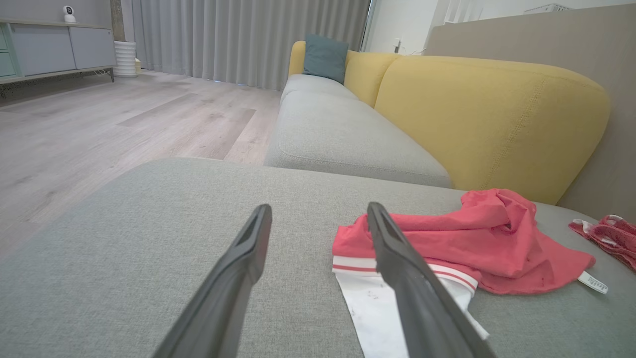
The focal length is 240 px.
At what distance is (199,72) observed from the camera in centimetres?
336.6

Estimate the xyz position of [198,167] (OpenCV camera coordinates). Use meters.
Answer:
(-0.214, -0.040, 0.430)

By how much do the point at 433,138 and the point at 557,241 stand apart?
1.949 ft

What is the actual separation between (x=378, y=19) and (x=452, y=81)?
246.1 cm

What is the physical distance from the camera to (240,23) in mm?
3131

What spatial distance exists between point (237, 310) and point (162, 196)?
1.085 feet

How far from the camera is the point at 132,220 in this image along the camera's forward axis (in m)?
0.29

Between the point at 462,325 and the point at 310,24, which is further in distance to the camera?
the point at 310,24

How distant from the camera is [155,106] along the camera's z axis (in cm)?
189.0

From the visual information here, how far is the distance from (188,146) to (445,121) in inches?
50.61

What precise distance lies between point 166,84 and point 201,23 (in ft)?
3.60

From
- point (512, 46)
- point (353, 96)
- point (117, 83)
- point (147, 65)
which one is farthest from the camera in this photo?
point (147, 65)

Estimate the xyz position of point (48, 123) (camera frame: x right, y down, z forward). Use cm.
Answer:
(-154.5, -38.5, 130.3)

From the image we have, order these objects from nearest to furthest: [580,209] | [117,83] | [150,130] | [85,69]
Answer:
[580,209] → [150,130] → [85,69] → [117,83]

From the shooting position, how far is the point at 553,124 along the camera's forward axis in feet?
1.92

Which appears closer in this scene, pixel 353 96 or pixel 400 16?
pixel 353 96

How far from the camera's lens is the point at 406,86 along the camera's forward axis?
1205mm

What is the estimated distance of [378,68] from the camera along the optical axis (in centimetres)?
164.1

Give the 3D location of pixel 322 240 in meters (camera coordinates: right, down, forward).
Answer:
(0.005, 0.062, 0.297)

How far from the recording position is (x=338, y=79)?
8.594 ft

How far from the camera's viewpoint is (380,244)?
85 millimetres

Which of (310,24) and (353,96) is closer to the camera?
(353,96)

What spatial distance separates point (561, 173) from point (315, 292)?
822 mm
